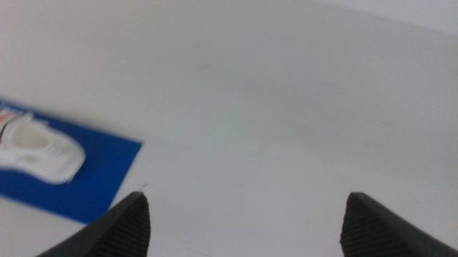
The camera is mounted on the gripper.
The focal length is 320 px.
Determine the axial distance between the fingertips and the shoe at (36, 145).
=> 21.0 centimeters.
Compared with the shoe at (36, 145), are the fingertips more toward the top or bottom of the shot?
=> Bottom.
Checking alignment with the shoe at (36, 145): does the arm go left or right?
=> Left.
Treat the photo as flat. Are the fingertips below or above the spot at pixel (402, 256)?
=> Above.
